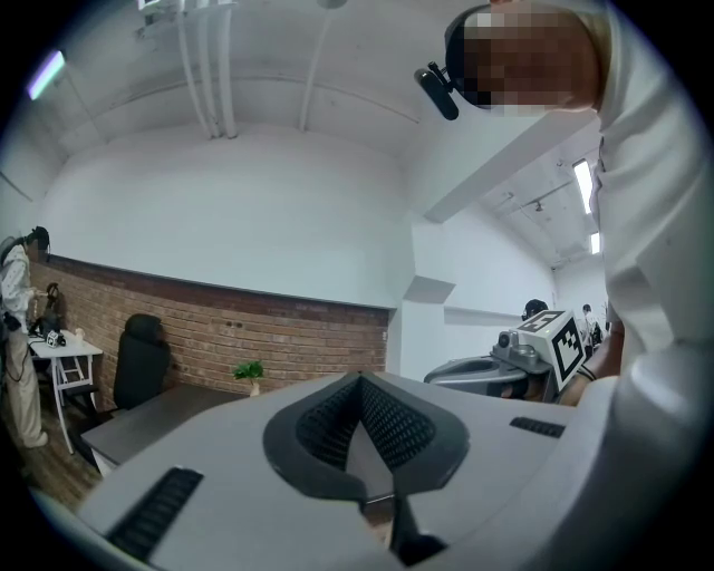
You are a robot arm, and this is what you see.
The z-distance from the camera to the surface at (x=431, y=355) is 1.15 meters.
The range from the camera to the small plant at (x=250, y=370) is 0.76 meters.
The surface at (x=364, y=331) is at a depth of 1.24 meters.
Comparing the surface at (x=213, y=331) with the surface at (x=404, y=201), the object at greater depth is the surface at (x=404, y=201).
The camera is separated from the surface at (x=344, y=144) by 1.45 meters.
